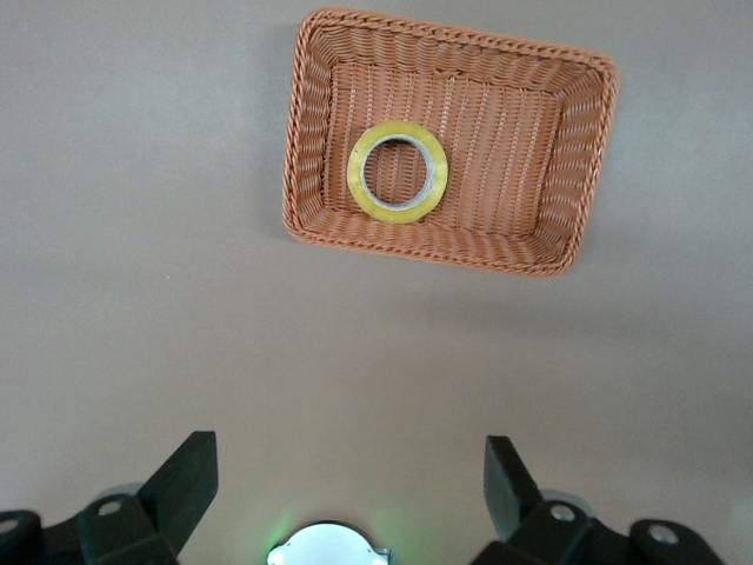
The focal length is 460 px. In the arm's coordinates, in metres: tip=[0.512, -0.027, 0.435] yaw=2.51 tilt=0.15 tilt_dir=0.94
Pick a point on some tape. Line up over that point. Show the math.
Tape: pixel (404, 212)
Spot straight below the gripper: (371, 256)
Offset right in the image ≈ 0.041 m
Offset up in the image ≈ 0.057 m
Image right, in the arm's axes = (cos(yaw), sin(yaw)) = (cos(2.51), sin(2.51)) = (-0.807, 0.590)
Image up, in the arm's axes = (-sin(yaw), cos(yaw)) = (-0.590, -0.807)
Move = offset right × image right + offset up × image up = 0.041 × (-0.807, 0.590) + 0.057 × (-0.590, -0.807) = (-0.067, -0.022) m
Goal = tip + move = (0.512, -0.027) + (-0.067, -0.022) = (0.445, -0.049) m
Distance to move = √((-0.067)² + (-0.022)²) = 0.071 m
Lined up already (within 0.02 m)? 0.071 ≥ 0.02, so no
